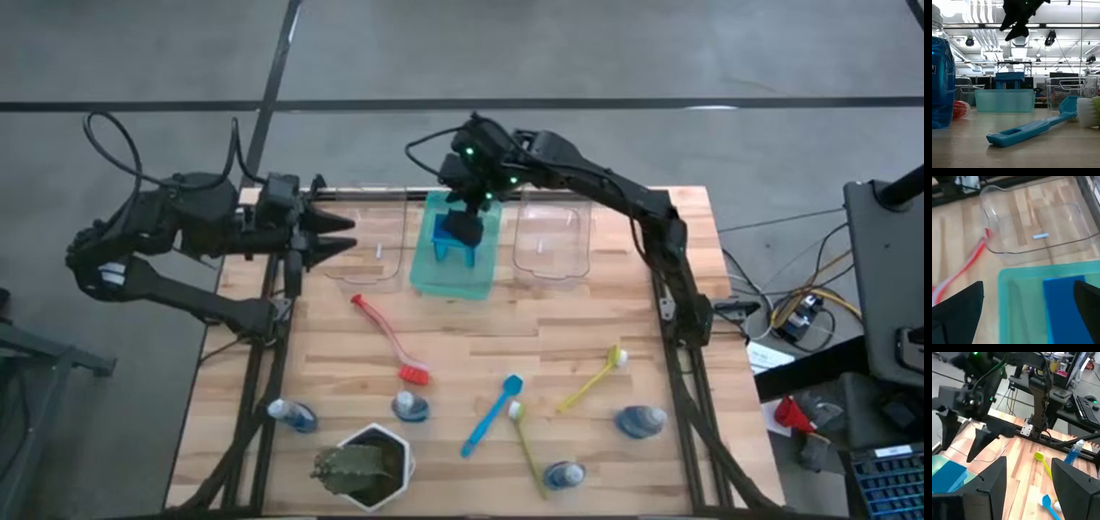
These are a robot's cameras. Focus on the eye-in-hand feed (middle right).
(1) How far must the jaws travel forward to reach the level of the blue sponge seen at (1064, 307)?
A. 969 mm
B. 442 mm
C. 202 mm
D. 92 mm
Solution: D.
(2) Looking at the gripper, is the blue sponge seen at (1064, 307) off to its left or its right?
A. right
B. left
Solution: A.
